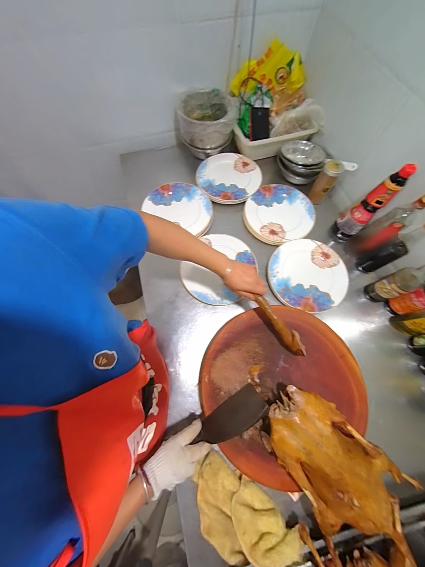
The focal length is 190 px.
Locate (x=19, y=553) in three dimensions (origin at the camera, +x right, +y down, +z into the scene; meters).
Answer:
(-0.139, 0.194, 0.139)

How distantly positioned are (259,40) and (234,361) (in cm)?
101.3

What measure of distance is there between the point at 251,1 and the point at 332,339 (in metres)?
1.002

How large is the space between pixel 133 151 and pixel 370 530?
4.439ft

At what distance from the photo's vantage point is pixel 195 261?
1.419 ft

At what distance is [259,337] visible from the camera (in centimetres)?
53.3

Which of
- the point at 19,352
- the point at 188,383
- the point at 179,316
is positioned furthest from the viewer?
the point at 179,316

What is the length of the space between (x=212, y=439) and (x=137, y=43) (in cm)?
119.1

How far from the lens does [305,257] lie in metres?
0.668

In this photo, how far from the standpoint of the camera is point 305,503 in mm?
476

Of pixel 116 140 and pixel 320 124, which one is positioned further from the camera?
pixel 116 140

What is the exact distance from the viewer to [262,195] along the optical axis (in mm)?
758

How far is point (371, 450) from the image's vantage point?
381 mm

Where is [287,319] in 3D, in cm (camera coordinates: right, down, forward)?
(21.3, 10.2, 55.3)

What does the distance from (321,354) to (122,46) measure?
1183mm

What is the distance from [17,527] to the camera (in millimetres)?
138

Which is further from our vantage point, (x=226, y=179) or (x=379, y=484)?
(x=226, y=179)

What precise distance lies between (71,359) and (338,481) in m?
0.497

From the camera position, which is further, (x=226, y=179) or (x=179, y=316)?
(x=226, y=179)

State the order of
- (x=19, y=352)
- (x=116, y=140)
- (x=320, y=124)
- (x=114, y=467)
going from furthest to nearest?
(x=116, y=140)
(x=320, y=124)
(x=114, y=467)
(x=19, y=352)

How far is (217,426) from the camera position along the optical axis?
0.431 meters

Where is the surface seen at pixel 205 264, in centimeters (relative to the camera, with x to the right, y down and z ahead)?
(-1.7, -4.3, 43.7)

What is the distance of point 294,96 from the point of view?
0.771 meters
